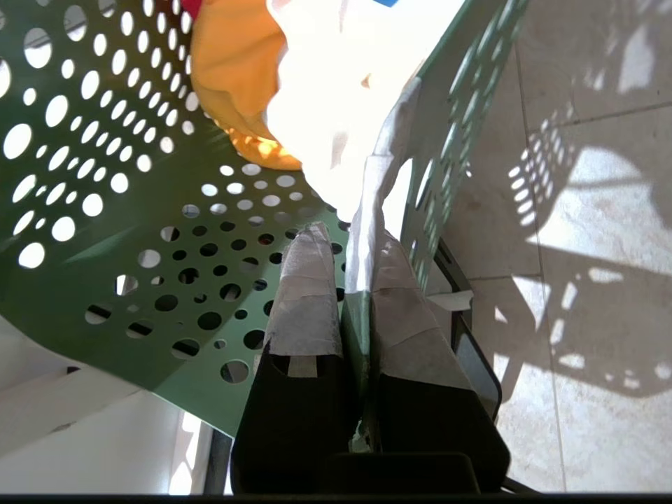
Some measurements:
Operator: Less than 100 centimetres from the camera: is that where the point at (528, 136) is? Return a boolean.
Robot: True
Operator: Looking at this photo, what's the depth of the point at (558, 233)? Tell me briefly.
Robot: About 64.1 centimetres.
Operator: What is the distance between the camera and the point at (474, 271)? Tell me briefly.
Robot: Roughly 70.4 centimetres.
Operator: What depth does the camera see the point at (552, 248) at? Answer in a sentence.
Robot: The point at (552, 248) sits about 64.8 centimetres away.
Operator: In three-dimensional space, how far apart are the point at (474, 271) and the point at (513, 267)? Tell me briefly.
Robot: ~5.5 centimetres
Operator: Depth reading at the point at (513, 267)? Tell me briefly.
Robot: 68.0 centimetres from the camera.
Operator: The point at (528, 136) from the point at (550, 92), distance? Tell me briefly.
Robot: approx 6.0 centimetres
